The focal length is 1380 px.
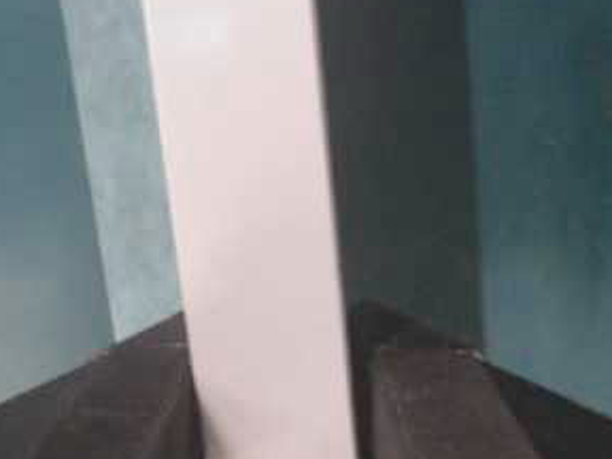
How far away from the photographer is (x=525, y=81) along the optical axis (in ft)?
0.571

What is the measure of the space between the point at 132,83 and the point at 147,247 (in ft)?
0.071

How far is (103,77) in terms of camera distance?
0.568 ft

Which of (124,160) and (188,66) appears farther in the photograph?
(124,160)

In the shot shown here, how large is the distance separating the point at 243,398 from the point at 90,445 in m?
0.030

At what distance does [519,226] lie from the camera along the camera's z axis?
18.0cm

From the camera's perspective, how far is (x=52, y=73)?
17.3 cm

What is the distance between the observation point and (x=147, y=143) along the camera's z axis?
17.6 centimetres

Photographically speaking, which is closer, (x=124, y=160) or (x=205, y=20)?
(x=205, y=20)

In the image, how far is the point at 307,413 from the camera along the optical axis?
0.425 ft

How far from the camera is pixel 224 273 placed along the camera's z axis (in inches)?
4.96

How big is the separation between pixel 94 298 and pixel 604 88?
7.1cm

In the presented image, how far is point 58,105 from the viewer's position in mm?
174

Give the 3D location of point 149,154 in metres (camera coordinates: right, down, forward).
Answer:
(-0.020, -0.010, 0.176)

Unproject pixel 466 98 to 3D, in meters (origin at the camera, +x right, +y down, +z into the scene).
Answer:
(0.020, -0.016, 0.175)

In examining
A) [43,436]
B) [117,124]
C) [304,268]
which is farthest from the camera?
[117,124]

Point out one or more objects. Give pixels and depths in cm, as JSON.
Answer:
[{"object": "strip", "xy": [239, 98], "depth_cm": 12.1}]

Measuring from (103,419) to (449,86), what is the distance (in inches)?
3.21
